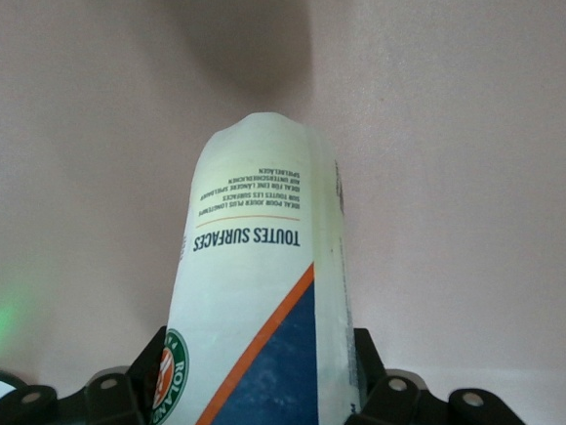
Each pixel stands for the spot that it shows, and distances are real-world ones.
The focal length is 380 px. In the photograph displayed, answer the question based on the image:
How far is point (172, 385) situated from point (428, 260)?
27.8cm

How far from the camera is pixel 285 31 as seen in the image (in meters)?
0.221

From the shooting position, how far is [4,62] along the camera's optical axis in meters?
0.246

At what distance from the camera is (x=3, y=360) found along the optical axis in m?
0.538

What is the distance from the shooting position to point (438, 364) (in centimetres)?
46.0

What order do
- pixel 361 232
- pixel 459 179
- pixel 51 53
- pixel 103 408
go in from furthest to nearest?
pixel 361 232 > pixel 459 179 > pixel 51 53 > pixel 103 408

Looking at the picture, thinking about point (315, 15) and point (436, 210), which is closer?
point (315, 15)

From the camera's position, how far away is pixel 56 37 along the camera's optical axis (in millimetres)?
233

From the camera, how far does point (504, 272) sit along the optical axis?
34.2 centimetres

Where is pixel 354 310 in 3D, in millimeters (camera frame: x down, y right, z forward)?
(103, 76, 397)

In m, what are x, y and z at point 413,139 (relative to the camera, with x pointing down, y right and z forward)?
(-0.051, 0.090, 0.261)

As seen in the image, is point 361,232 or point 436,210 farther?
point 361,232

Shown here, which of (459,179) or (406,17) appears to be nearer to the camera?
(406,17)

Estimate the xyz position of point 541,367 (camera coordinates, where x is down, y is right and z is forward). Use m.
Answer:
(0.188, 0.312, 0.448)

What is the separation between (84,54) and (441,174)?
256mm

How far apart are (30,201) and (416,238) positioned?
33.4 cm

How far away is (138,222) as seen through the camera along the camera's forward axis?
33.4 centimetres

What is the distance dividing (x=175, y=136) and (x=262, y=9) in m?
0.108

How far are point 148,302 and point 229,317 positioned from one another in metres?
0.330

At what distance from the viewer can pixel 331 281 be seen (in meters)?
0.132

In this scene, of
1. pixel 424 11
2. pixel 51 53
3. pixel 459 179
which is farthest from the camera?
pixel 459 179

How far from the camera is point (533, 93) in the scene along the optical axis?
233mm

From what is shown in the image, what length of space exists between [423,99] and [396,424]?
20.5cm
